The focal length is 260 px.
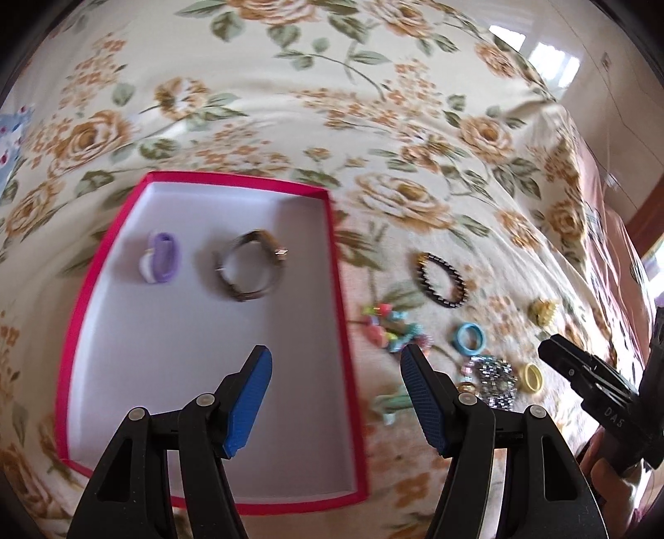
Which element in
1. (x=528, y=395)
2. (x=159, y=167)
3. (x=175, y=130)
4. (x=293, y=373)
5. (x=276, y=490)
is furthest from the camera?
(x=175, y=130)

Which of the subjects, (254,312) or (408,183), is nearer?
(254,312)

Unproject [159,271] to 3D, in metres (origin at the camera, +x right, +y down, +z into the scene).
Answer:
(-0.145, -0.010, 0.173)

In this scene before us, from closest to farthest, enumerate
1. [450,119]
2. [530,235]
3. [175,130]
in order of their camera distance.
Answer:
[175,130] → [530,235] → [450,119]

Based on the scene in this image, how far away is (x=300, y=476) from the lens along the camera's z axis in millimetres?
134

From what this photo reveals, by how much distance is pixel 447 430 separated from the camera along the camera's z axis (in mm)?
63

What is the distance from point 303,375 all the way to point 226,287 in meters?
0.094

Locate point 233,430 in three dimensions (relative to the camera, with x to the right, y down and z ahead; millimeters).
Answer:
(-31, 45, 64)

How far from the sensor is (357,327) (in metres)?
0.212

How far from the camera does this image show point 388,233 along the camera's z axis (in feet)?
0.931

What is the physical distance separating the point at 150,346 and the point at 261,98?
1.376 feet

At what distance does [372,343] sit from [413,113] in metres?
0.484

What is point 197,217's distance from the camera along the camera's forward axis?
22.4 cm

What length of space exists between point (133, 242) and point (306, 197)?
0.190 metres

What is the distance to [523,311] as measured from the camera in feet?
0.905

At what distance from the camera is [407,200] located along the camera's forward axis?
32.2 centimetres

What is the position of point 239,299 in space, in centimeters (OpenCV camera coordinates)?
(-7.6, 1.2, 19.2)

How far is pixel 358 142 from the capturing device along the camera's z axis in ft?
1.234

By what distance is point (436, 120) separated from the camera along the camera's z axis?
0.446 meters

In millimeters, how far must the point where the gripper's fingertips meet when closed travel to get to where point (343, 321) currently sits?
57

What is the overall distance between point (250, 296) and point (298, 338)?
1.96 inches

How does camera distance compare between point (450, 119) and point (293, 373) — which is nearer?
point (293, 373)

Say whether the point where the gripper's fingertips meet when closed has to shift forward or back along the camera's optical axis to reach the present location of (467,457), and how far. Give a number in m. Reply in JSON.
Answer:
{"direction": "back", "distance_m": 0.083}

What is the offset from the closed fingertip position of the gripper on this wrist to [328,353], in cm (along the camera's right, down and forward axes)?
(-0.6, 1.8, 5.9)

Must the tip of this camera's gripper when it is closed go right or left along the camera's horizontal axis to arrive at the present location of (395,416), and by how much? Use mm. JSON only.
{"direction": "right", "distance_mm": 45}

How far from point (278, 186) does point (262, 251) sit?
3.21 inches

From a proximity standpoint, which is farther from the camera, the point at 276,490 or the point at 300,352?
the point at 300,352
